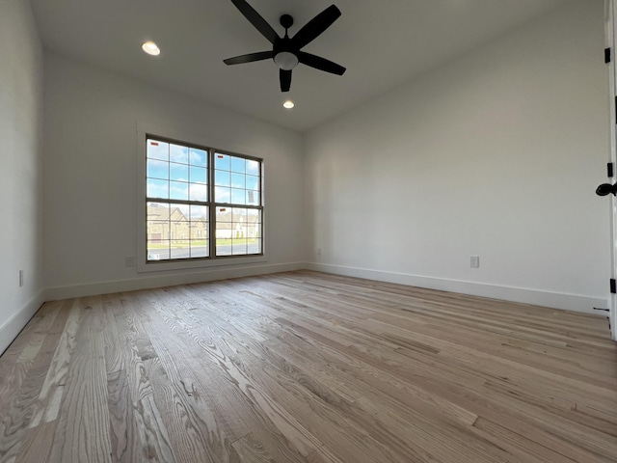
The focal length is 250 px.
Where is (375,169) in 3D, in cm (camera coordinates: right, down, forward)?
(101, -94, 376)

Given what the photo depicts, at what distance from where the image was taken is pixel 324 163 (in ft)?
15.0

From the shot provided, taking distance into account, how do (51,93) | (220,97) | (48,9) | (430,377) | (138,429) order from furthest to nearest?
(220,97), (51,93), (48,9), (430,377), (138,429)

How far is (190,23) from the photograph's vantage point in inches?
94.3

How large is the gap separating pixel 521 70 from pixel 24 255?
4.80m

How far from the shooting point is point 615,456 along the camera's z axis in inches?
29.9

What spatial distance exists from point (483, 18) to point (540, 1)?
0.42 metres

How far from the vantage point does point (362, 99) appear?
3.80m

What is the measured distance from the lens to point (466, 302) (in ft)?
8.14

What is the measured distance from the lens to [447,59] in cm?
292

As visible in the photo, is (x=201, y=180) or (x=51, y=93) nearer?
(x=51, y=93)

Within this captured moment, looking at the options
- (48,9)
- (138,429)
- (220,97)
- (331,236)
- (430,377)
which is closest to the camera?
(138,429)

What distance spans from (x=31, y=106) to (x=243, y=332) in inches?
110

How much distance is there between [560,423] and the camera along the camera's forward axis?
0.90 metres

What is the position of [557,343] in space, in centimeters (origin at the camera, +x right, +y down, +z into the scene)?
(155, 70, 155)

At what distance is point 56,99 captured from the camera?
2.76 m

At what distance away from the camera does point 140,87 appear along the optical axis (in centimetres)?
328

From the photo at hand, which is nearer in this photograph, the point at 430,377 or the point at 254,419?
the point at 254,419

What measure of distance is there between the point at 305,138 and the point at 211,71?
2.21 meters

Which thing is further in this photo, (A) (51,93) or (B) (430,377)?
(A) (51,93)

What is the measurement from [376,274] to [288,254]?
176cm

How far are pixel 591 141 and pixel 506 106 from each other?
765mm

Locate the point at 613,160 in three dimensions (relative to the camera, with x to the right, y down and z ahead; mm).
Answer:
(1907, -443, 1559)
